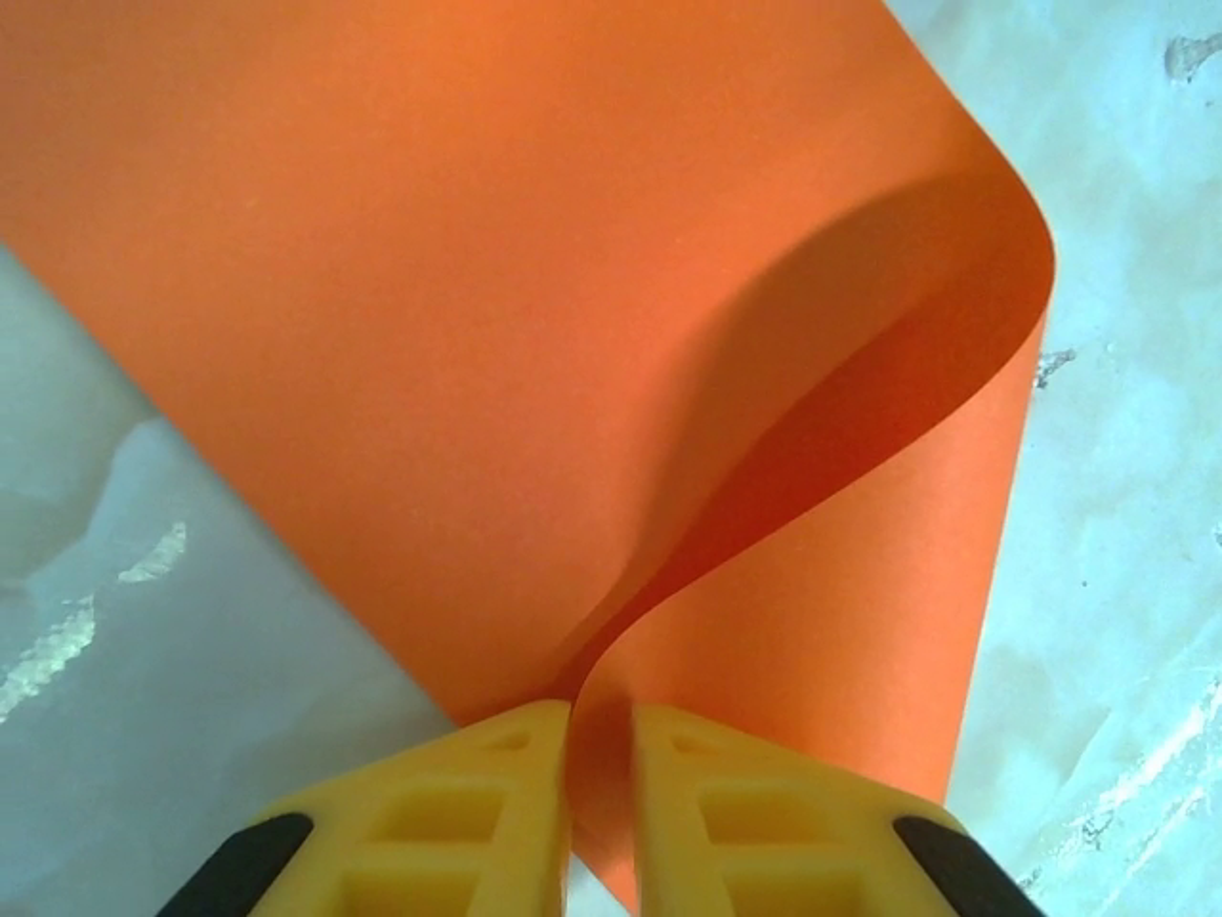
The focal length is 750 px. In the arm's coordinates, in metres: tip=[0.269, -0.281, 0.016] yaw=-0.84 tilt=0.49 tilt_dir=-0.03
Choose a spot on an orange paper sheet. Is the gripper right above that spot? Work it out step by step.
Orange paper sheet: at (478, 325)
Spot straight below the gripper: (605, 739)
Gap right in the picture ≈ -0.015 m
Gap up in the picture ≈ 0.050 m
Picture right, in the arm's axes = (cos(yaw), sin(yaw)) = (cos(-0.84), sin(-0.84)) = (0.667, -0.745)
Picture up, in the arm's axes = (-sin(yaw), cos(yaw)) = (0.745, 0.667)
Move = gap right * picture right + gap up * picture up = -0.015 * (0.667, -0.745) + 0.050 * (0.745, 0.667) = (0.027, 0.045) m
Goal = tip + move = (0.269, -0.281) + (0.027, 0.045) = (0.296, -0.236) m
Length of the move = sqrt(0.027^2 + 0.045^2) = 0.052 m
Lined up (within 0.02 m)? 0.052 >= 0.02, so no
